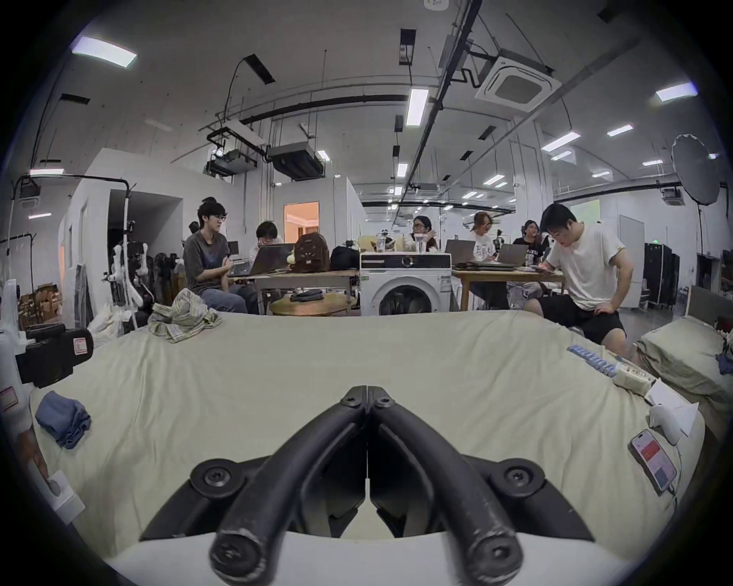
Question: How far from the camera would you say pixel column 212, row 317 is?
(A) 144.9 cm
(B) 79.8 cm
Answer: (B) 79.8 cm

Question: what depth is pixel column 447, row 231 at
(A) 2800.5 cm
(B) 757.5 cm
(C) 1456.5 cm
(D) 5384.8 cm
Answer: (B) 757.5 cm

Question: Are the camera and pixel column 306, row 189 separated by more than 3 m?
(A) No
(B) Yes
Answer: (B) Yes

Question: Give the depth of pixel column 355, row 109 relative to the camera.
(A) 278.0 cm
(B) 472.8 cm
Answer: (B) 472.8 cm

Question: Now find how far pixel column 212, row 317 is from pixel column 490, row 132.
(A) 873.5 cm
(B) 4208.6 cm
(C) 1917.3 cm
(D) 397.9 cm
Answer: (A) 873.5 cm

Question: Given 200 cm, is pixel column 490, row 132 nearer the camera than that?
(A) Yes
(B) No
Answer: (B) No

